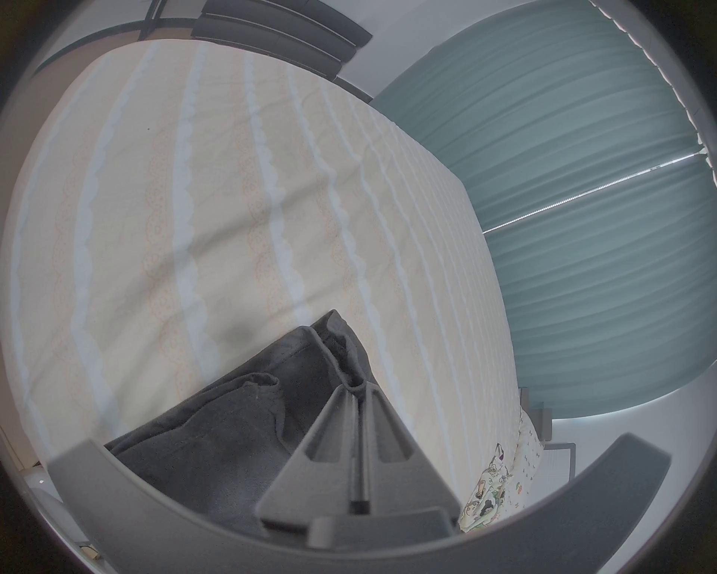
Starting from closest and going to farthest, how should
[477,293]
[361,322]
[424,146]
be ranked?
[361,322], [477,293], [424,146]

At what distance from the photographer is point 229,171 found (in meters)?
0.134

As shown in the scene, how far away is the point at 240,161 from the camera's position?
14.3 centimetres

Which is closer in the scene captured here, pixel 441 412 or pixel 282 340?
pixel 282 340

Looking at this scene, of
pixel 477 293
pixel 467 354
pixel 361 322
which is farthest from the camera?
pixel 477 293

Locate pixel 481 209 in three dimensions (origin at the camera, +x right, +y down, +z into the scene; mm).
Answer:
(889, -555, 1189)

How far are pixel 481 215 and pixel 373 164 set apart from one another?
1.276 metres

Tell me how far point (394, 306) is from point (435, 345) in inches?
4.55

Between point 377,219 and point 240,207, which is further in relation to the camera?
point 377,219

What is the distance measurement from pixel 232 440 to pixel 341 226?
0.692ft

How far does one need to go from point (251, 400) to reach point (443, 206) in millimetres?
616

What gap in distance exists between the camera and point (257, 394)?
0.343ft

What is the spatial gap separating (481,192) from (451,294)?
1254 mm

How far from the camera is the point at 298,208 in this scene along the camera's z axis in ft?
0.578

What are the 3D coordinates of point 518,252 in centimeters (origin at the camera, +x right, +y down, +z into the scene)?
(110.6, -23.6, 107.7)

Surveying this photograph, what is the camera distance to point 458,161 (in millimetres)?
1209

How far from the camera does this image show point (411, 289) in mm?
274

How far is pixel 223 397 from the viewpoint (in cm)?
9.2

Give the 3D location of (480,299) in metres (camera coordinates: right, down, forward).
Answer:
(0.392, 0.040, 0.553)

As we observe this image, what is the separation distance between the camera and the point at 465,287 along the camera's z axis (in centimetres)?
45.9

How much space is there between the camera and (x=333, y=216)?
0.205m

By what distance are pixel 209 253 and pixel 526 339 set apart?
1.774 m
